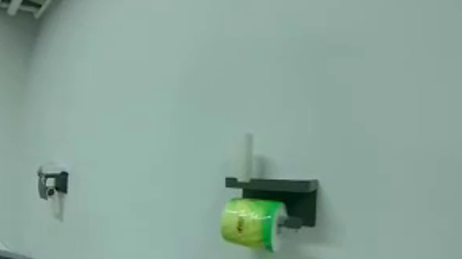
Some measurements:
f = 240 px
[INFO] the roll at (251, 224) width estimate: 112 mm
